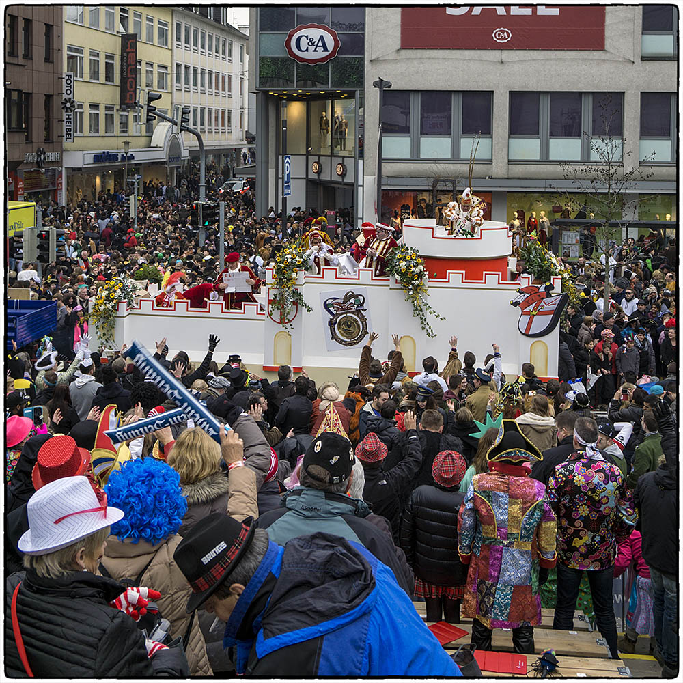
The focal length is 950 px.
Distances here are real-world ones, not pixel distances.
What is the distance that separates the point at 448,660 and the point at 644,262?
2459 centimetres

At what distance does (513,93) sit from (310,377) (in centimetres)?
2045

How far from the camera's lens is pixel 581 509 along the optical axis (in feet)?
20.9

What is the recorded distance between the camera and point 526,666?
567 centimetres

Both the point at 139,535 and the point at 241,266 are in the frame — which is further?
the point at 241,266

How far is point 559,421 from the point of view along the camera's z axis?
7.75 m

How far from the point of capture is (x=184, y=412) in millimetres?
5379

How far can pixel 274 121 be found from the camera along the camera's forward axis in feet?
131

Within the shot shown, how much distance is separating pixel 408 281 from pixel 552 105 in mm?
19856

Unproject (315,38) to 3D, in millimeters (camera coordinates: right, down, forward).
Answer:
(-921, -10892, 34219)

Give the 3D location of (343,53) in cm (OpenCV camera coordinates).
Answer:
(6, -1045, 3453)

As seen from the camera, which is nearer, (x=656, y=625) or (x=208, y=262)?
(x=656, y=625)

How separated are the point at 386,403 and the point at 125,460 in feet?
9.43

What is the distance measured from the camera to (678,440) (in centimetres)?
642

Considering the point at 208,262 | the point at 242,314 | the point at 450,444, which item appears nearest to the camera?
the point at 450,444

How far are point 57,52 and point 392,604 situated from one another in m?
45.9

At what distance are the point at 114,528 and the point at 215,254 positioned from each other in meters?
23.8

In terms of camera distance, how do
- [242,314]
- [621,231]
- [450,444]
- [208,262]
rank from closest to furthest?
1. [450,444]
2. [242,314]
3. [208,262]
4. [621,231]

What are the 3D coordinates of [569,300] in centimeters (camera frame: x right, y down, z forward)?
(410, -74, 1706)

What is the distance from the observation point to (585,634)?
665 cm

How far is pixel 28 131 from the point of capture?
42.8 metres

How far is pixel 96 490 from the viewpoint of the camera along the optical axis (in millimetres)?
4043
